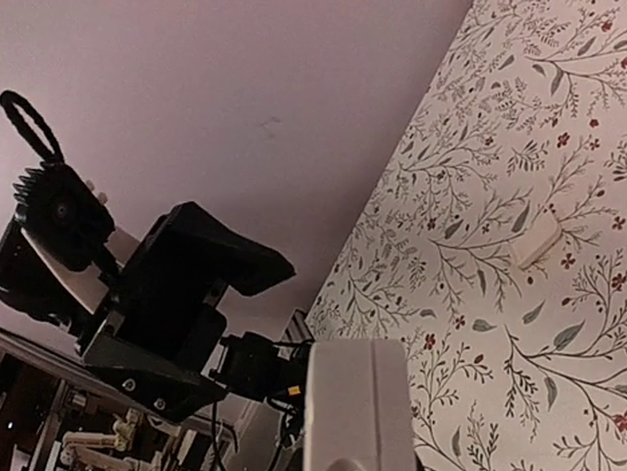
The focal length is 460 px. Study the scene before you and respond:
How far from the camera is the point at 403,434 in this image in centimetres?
5.6

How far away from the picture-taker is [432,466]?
37.2 centimetres

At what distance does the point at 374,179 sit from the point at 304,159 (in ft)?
0.447

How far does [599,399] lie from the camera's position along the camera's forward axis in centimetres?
25.6

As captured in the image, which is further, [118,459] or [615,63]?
[118,459]

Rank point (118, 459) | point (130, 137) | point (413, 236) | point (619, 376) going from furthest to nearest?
1. point (118, 459)
2. point (130, 137)
3. point (413, 236)
4. point (619, 376)

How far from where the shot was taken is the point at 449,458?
0.358 meters

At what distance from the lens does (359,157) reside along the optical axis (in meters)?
0.821

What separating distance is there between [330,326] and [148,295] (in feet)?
1.598

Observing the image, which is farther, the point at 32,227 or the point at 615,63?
the point at 615,63

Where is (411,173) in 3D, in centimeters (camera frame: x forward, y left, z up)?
(67.9, -14.9, 9.4)

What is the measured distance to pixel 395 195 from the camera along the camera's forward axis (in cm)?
69.2

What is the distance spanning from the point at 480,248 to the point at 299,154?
426 millimetres

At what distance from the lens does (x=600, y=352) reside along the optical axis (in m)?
0.272

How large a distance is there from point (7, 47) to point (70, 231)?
2.235ft

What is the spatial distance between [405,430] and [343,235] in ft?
2.600

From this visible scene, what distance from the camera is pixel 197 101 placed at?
29.02 inches

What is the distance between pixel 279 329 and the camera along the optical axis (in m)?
0.868

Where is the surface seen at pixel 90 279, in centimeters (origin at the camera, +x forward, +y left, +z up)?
(24.1, 12.8, -2.5)

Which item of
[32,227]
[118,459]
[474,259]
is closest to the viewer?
[32,227]

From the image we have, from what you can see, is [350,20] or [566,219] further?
[350,20]

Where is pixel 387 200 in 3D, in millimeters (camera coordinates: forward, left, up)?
(718, -118, 55)

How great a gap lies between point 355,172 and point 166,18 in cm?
43.6
